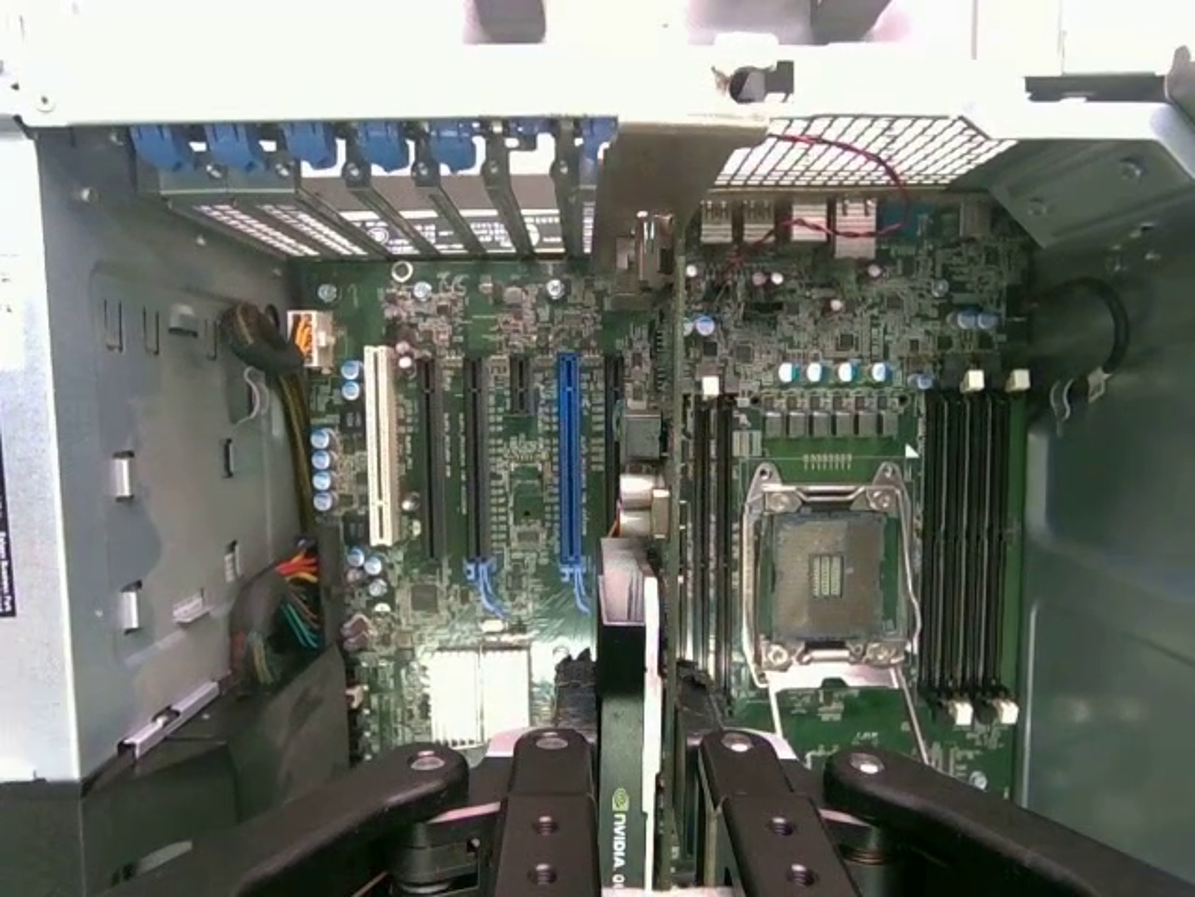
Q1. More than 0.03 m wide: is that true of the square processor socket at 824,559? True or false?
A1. True.

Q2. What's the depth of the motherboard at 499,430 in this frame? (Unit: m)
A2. 0.328 m from the camera.

